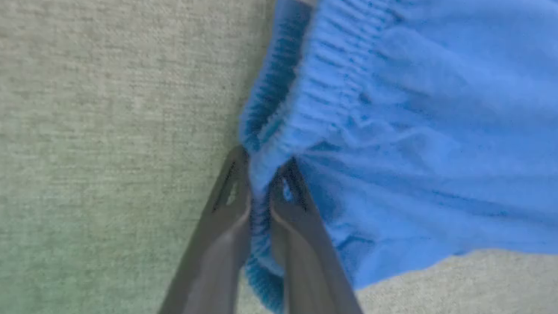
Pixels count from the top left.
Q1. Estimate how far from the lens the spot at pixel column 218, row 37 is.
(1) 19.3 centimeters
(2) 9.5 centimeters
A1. (2)

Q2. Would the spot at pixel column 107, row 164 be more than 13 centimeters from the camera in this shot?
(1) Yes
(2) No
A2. (2)

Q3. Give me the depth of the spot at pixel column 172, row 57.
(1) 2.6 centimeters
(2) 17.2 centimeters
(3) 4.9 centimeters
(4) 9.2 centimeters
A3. (4)

